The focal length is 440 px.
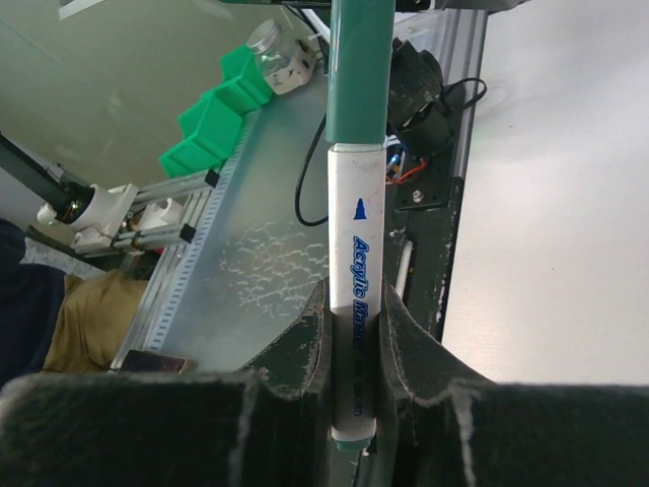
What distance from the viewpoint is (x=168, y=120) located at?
1.747 meters

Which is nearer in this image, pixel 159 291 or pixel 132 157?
pixel 159 291

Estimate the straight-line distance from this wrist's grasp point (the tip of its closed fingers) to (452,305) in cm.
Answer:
31.7

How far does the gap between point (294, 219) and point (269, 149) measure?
0.684 feet

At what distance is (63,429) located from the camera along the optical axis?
34 mm

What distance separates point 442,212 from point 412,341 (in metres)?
0.426

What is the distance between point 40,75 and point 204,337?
4.871 feet

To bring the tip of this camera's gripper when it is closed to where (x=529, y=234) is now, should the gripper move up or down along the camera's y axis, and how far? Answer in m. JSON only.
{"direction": "up", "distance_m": 0.026}

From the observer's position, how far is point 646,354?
31.6cm

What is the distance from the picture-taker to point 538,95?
0.501m

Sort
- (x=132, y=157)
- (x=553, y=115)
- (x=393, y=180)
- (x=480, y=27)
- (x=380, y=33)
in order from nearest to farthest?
(x=380, y=33) → (x=553, y=115) → (x=393, y=180) → (x=480, y=27) → (x=132, y=157)

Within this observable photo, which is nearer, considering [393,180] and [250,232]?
[393,180]

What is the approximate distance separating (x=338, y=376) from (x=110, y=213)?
986mm

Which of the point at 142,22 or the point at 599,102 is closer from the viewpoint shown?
the point at 599,102

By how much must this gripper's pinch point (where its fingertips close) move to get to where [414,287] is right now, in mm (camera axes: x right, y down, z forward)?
(88, 32, 326)

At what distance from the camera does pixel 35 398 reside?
36 millimetres

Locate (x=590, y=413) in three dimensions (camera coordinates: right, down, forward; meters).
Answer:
(0.020, 0.013, 0.031)

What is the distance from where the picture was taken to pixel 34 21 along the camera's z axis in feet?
4.765

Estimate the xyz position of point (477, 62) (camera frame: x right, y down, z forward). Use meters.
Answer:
(0.214, -0.253, 0.591)

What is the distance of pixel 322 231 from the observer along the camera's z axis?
0.608 m

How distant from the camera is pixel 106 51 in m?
1.524

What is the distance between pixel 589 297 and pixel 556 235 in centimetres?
7.1

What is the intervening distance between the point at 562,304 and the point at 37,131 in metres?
2.103

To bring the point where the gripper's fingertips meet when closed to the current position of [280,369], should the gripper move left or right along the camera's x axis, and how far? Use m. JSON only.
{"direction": "left", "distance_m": 0.020}

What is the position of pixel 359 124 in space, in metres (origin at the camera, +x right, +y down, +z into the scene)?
(0.008, -0.026, 0.096)

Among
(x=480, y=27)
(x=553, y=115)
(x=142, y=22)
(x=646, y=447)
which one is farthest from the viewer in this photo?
(x=142, y=22)

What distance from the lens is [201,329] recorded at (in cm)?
66.6
